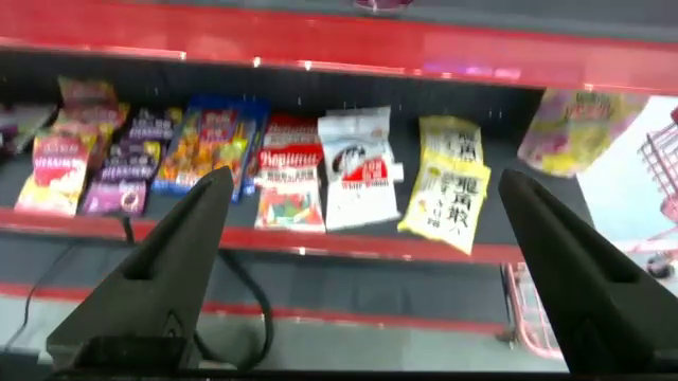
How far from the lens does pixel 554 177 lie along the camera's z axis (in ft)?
2.343

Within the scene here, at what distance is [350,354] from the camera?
99.1 centimetres

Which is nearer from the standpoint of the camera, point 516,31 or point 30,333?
point 516,31

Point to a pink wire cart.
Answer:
[661, 159]

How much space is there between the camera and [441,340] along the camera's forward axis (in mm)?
1017

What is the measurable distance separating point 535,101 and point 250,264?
80.5 centimetres

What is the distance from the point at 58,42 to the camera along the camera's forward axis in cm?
28.8

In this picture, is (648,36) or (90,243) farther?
(90,243)

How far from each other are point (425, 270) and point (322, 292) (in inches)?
11.86

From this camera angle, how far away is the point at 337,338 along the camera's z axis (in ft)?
3.306

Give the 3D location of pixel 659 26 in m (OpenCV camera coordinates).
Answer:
(0.252, -0.129, 0.272)

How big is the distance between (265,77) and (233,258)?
536 mm

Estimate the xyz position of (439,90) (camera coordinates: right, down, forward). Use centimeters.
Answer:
(20.7, -20.6, 70.8)

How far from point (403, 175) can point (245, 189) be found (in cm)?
30.4

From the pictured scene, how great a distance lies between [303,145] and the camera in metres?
0.673

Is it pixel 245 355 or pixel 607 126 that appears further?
pixel 245 355

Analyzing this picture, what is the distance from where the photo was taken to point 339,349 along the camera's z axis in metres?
0.994

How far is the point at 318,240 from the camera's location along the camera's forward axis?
0.630 meters
